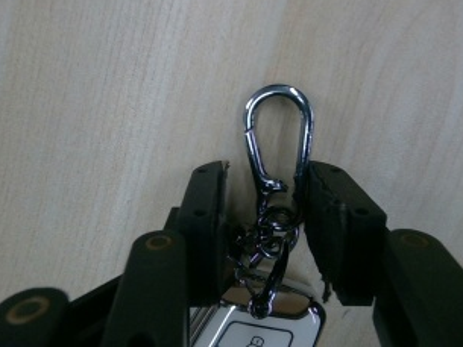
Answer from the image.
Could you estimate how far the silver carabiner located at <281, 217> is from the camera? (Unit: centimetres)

Roughly 9.2cm.

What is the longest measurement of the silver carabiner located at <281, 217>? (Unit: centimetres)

It's 4.4cm long.

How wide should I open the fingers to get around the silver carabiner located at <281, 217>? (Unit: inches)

My estimate is 0.7in.

